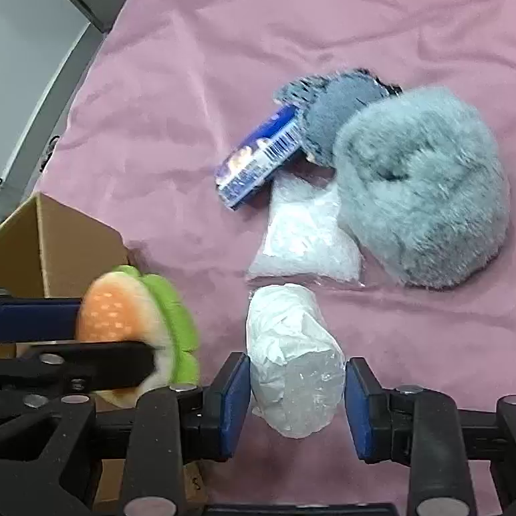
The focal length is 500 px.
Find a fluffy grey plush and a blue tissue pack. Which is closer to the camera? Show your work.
Fluffy grey plush: at (418, 172), depth: about 20.9 cm
Blue tissue pack: at (274, 142), depth: about 29.1 cm
Comparison: 20.9 < 29.1
Closer to the camera: fluffy grey plush
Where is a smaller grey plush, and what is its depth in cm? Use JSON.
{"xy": [325, 102], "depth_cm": 28.1}
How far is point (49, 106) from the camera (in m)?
1.389
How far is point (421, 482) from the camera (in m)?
0.064
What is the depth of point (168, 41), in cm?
44.1
